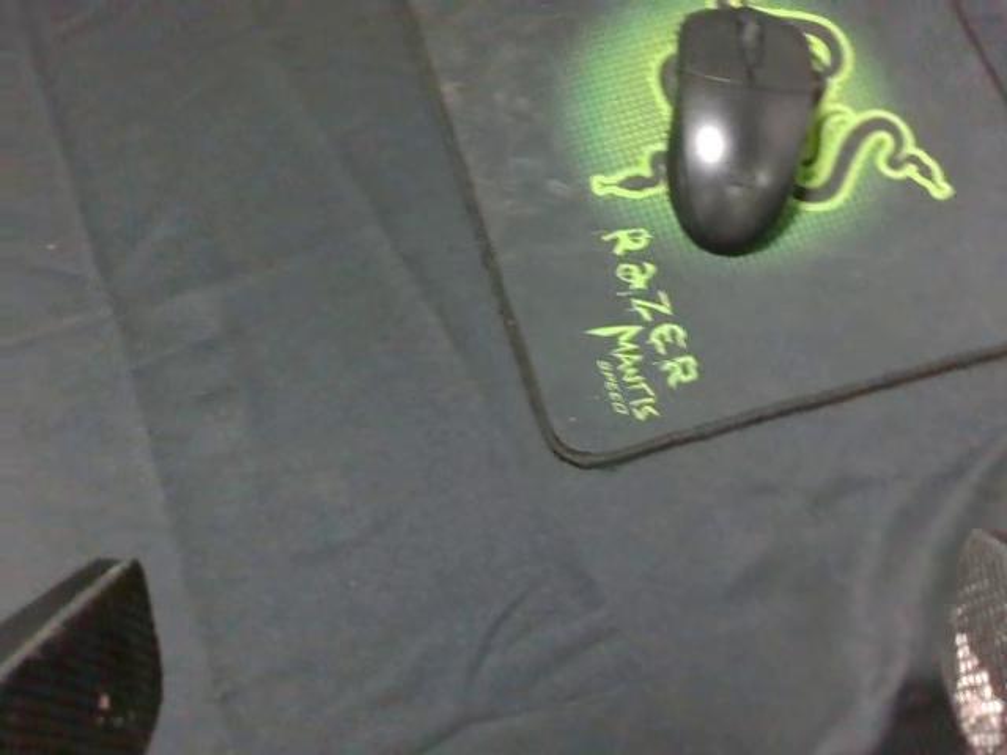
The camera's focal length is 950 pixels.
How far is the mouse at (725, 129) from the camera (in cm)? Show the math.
Actual size ~ 5.2 cm
Edges: (672, 124), (805, 138)
Size in the image = sqrt((805 - 672)**2 + (138 - 124)**2) = 134 px
Distance from the camera = focal length * actual size / size in the image = 950 * 5.2 / 134 = 36.9 cm
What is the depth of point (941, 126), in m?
0.420
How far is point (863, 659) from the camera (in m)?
0.351
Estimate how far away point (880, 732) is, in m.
0.344
